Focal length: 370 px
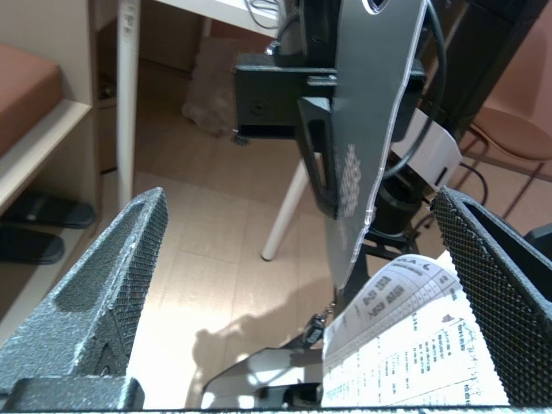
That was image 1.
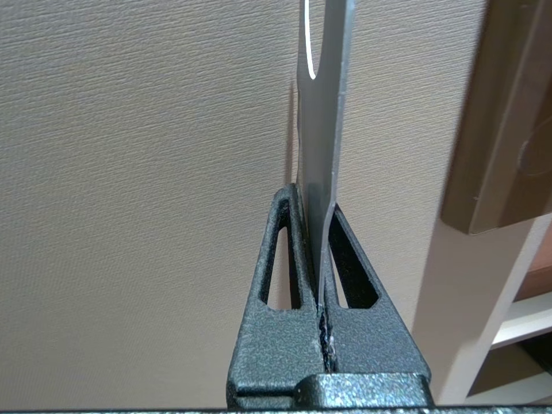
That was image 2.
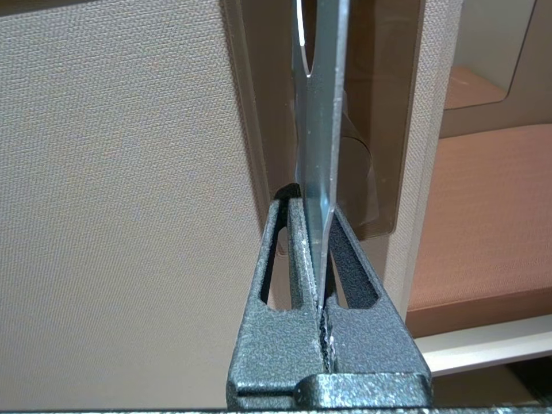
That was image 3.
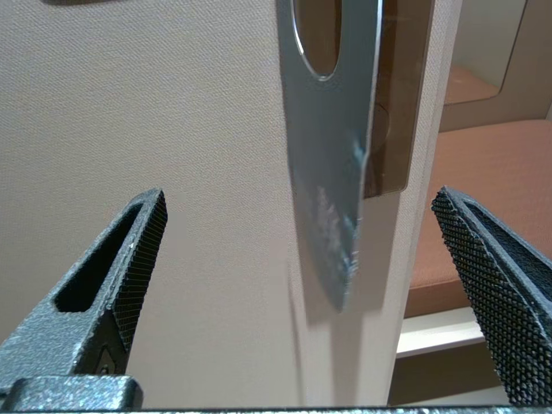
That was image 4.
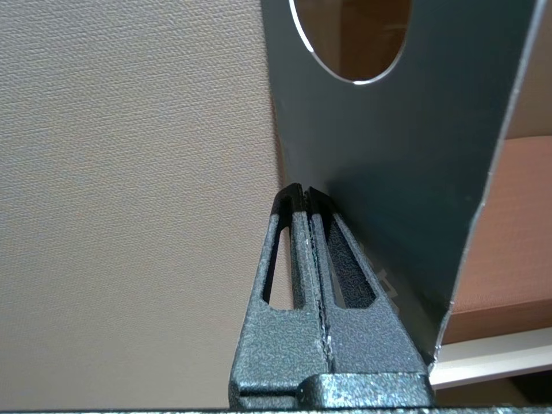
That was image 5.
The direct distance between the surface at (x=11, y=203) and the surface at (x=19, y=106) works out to 4.9 cm.
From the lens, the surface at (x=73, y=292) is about 20.5 cm away.
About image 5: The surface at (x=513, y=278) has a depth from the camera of 58.4 cm.
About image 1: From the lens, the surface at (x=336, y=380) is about 45.4 cm away.
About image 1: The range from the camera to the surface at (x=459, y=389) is 26.4 cm.
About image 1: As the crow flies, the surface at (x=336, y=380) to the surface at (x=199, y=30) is 170.7 cm.
